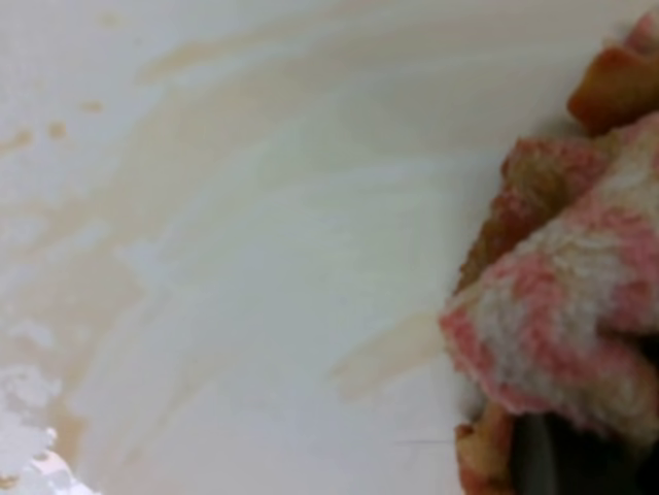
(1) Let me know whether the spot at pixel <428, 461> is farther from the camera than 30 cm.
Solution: nope
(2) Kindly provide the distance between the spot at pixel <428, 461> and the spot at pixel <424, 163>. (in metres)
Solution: 0.076
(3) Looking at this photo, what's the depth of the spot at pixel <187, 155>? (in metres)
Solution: 0.157
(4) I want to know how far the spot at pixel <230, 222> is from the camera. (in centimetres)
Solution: 15.9
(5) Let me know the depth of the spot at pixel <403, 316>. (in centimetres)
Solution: 15.8
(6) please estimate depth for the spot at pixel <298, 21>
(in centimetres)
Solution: 15.0
